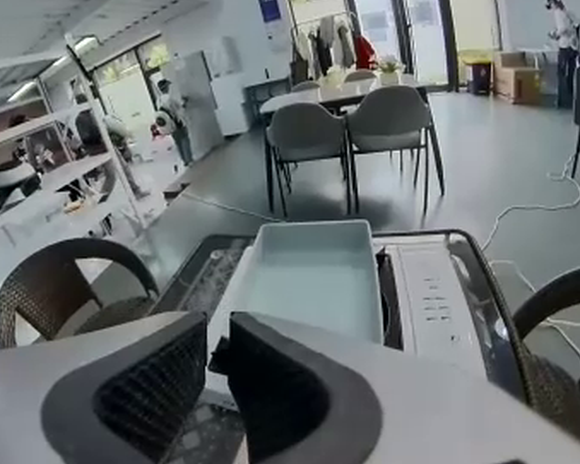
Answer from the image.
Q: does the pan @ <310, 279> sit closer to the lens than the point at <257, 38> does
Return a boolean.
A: True
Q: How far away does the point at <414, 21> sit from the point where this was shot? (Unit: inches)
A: 129 inches
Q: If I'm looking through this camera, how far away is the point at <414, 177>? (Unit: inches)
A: 77 inches
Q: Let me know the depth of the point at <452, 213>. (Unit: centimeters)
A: 164 centimeters
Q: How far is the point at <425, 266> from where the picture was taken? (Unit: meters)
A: 0.38 meters
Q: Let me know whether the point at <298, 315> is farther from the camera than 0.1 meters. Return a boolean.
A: True
